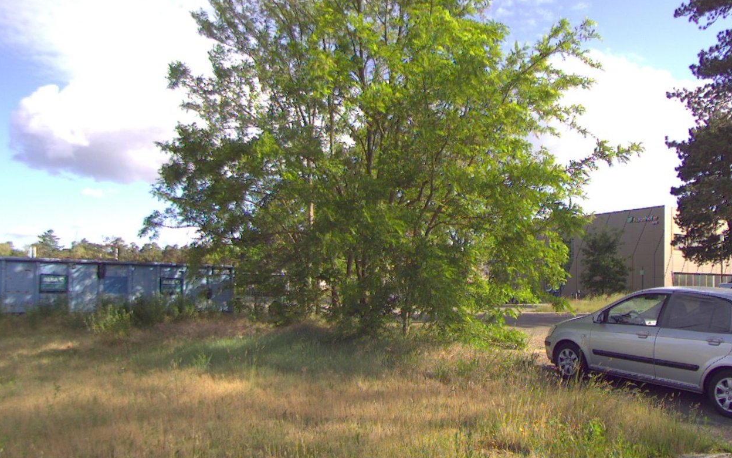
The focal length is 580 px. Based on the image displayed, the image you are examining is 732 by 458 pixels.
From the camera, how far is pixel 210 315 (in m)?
14.9

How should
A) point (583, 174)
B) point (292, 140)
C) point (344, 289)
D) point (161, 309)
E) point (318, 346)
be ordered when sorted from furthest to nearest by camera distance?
point (161, 309) > point (583, 174) > point (292, 140) > point (344, 289) > point (318, 346)

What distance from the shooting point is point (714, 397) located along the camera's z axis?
6716 millimetres

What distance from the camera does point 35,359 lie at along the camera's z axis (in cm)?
926

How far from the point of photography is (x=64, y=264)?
52.7 feet

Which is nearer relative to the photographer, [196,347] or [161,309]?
[196,347]

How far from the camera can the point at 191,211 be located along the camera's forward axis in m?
13.2

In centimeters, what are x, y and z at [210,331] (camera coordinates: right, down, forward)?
(-311, 198, 1163)

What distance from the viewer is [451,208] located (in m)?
9.82

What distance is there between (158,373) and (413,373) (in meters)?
3.54

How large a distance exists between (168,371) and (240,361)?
164 centimetres

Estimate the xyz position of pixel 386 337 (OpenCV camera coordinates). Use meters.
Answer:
(0.36, 1.80, 9.90)

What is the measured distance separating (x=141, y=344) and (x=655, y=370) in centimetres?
823

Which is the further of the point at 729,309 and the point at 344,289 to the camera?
the point at 344,289

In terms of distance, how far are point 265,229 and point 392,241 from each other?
240 inches

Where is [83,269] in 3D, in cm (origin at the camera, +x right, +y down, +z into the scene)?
(-774, 110, 1628)

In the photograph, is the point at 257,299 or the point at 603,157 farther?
the point at 257,299

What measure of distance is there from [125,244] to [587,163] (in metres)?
12.5

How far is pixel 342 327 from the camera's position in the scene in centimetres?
1059

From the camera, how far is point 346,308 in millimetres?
11207

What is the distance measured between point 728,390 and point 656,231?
6072 cm

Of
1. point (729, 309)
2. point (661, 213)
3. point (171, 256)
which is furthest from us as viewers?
point (661, 213)

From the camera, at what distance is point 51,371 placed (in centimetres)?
839
